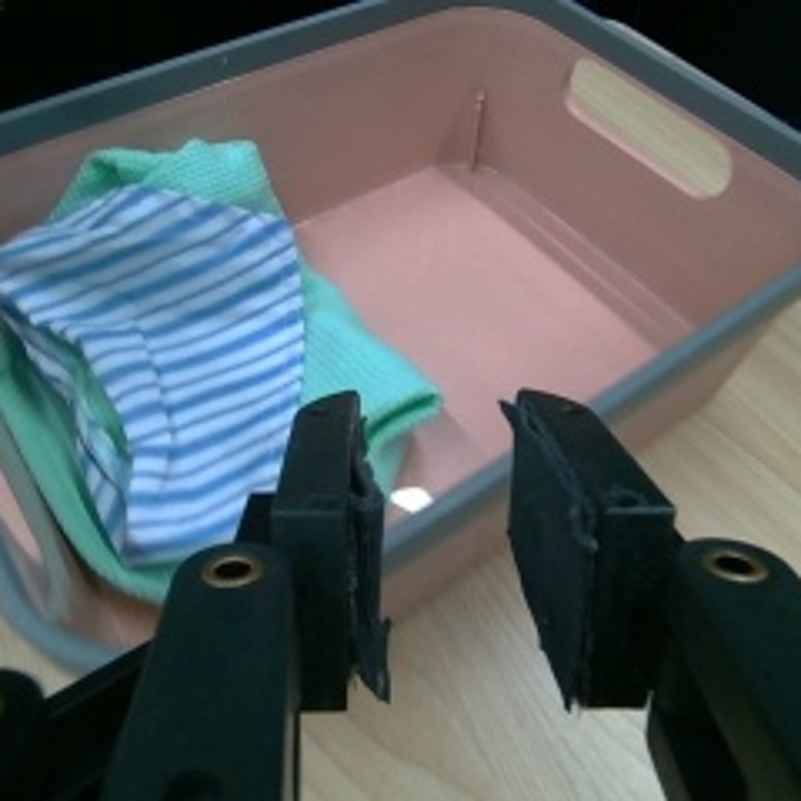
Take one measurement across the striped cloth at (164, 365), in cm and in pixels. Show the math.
True size: about 8.6 cm
Edges: (75, 411), (298, 298)
Size in pixels = sqrt((298 - 75)^2 + (411 - 298)^2) = 250 px
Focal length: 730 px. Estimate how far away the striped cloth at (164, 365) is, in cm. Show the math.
Depth = focal length * true size / size in pixels = 730 * 8.6 / 250 = 25.1 cm
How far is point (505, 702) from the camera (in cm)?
21.7
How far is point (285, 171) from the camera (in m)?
0.31
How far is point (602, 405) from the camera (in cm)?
17.3
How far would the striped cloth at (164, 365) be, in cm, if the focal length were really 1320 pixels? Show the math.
Depth = focal length * true size / size in pixels = 1320 * 8.6 / 250 = 45.4 cm
